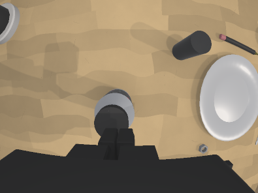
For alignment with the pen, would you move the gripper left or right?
It's right for the pen.
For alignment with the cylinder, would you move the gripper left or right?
It's right for the cylinder.
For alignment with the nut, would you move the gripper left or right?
It's right for the nut.
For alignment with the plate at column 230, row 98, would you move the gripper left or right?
It's right for the plate.
